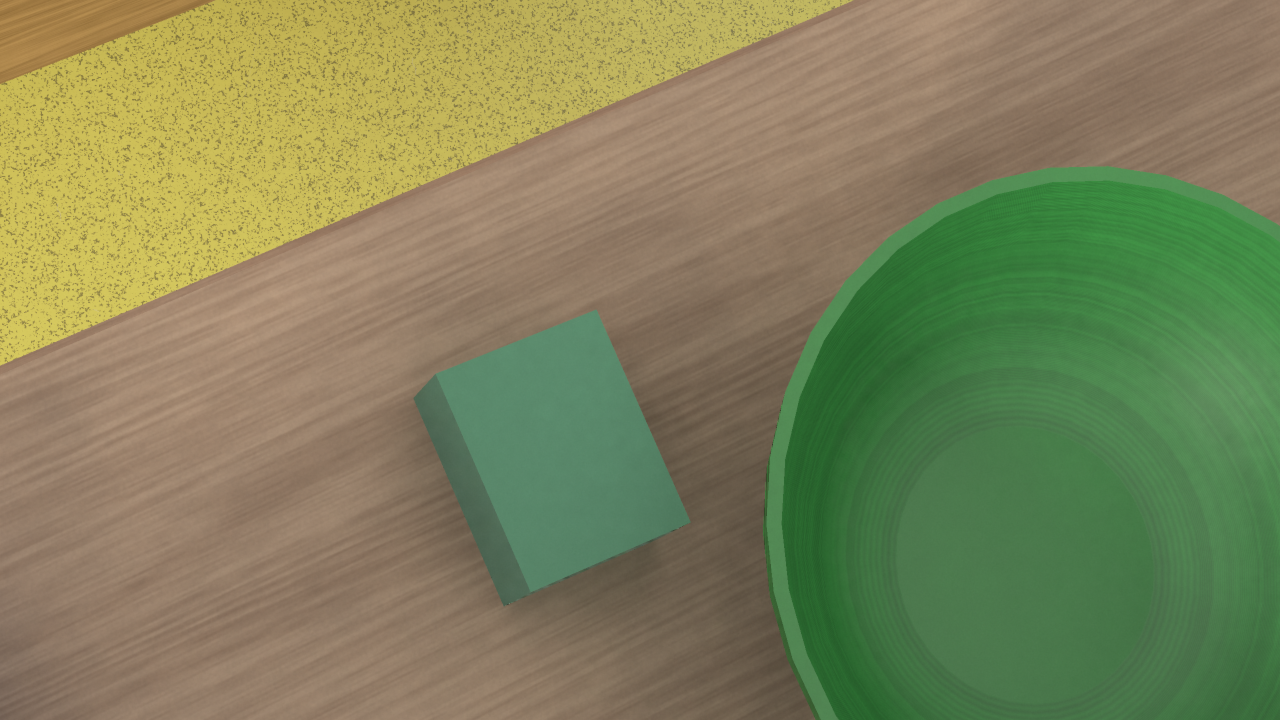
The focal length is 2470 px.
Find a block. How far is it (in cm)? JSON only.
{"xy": [549, 456], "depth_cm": 48.3}
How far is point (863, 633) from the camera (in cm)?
51.1
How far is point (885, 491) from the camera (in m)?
0.522
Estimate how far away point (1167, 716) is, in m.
0.524
